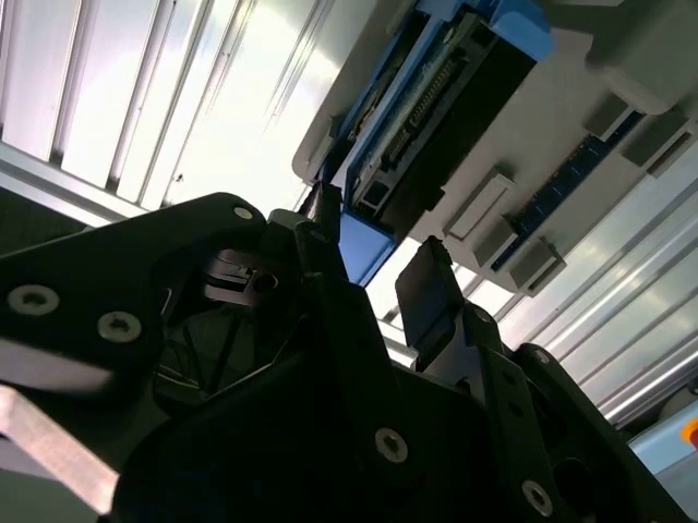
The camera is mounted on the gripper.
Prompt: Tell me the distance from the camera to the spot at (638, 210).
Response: 31.5 cm

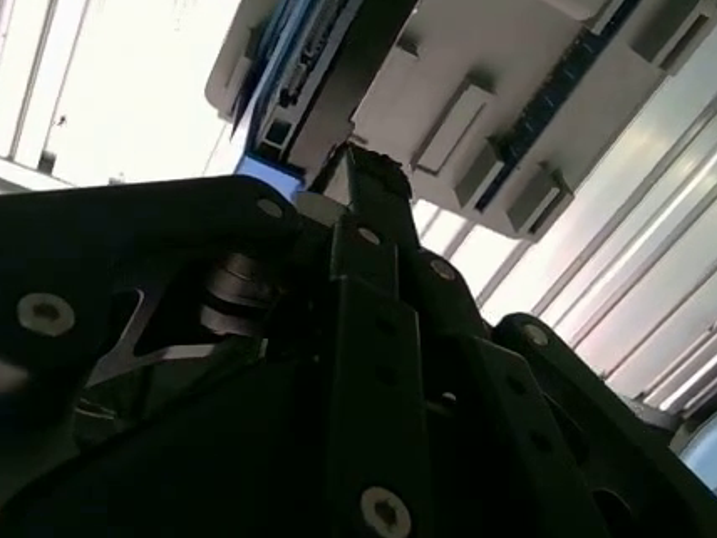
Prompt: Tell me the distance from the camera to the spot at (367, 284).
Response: 10.0 cm

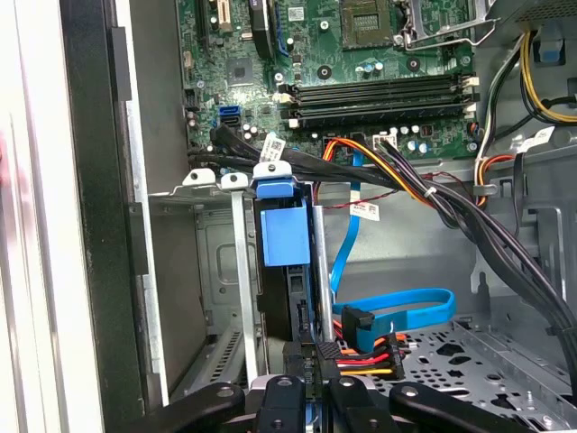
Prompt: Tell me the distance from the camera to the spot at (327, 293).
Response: 17.9 cm

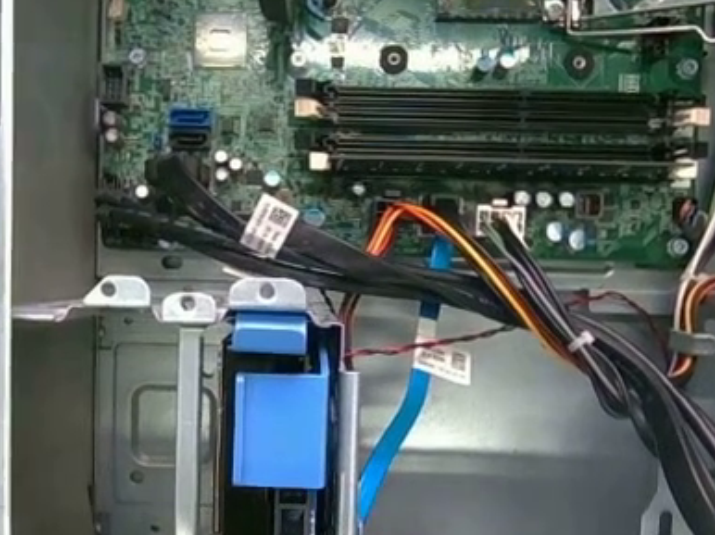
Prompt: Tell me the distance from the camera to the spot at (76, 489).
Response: 27.5 cm

